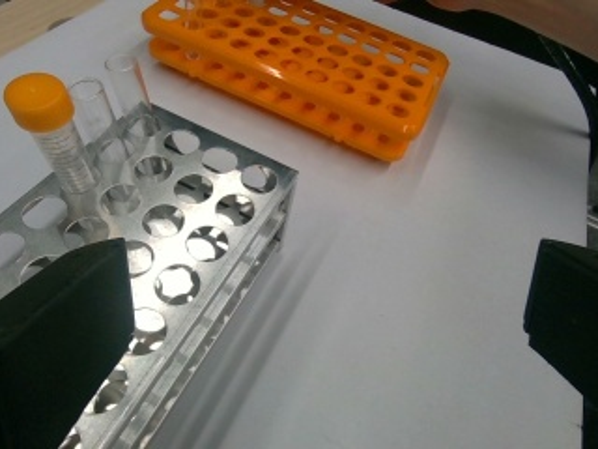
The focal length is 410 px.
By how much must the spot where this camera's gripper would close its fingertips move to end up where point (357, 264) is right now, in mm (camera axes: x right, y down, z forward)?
(32, 20, 165)

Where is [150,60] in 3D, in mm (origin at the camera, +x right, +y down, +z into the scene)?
(-136, -149, 366)

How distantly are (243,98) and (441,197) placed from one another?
0.594 ft

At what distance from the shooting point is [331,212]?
300 millimetres

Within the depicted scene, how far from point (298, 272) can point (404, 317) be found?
7.4 cm

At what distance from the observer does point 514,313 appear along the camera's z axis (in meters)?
0.28

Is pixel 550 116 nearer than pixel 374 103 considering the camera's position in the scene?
No

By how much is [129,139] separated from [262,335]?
0.13m

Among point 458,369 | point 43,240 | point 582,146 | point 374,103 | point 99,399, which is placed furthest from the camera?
point 582,146

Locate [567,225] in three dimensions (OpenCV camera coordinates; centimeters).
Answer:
(21.8, 0.1, 33.2)

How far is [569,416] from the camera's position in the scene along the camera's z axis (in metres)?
0.24

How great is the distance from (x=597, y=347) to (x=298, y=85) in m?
0.27

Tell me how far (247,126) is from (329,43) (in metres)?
0.10

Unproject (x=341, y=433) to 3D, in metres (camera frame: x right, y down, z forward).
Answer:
(0.022, 0.111, 0.216)

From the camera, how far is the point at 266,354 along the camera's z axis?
0.23 metres

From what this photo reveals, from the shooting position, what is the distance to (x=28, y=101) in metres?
0.14

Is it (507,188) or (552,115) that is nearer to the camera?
(507,188)

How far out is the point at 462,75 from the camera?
1.416 ft

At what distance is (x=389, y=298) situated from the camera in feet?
0.88

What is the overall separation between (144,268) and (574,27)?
1.107 feet

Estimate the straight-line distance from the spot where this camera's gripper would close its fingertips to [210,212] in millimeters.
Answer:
93

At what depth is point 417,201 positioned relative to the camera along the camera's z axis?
1.051 ft

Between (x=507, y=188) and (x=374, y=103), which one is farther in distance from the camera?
(x=507, y=188)

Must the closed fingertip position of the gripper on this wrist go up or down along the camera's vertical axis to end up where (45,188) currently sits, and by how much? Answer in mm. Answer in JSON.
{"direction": "up", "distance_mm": 25}

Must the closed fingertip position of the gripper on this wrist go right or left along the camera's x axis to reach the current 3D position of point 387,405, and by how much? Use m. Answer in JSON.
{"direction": "right", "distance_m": 0.042}

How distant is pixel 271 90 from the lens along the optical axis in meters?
0.34

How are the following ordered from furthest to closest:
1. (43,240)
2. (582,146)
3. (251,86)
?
(582,146)
(251,86)
(43,240)
